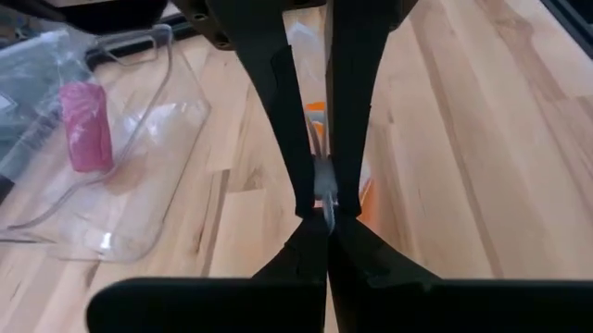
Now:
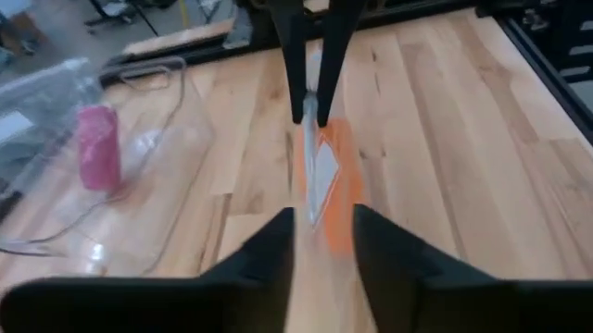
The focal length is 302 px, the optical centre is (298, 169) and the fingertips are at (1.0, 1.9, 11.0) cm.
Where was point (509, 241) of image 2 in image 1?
[530, 206]
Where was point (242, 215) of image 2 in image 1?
[241, 192]
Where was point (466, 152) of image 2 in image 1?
[482, 114]
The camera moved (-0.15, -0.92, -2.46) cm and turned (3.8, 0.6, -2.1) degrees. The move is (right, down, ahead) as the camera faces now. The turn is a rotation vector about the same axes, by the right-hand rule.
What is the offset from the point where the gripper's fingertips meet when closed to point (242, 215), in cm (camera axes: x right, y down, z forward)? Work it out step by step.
Match in image 1: (241, 192)
Lens distortion: small
With the camera's turn undone = (241, 192) rotated by (-3.8, -0.6, 2.1) degrees = (236, 210)
Parallax in x = 236 - 242 = -6 px, too small to triangulate
Estimated depth ≈ 33.8 cm
Right of the camera = (x - centre x) * depth / focal length = (242 - 298) * 33.8 / 302 = -6.3 cm
Down from the camera = (y - centre y) * depth / focal length = (215 - 169) * 33.8 / 302 = 5.1 cm
From the fingertips = (right, down, depth) - fingertips = (-6.3, 5.1, 33.8) - (1.0, 1.9, 11.0) = (-7.3, 3.2, 22.8) cm
Is that point where the fingertips would close? no
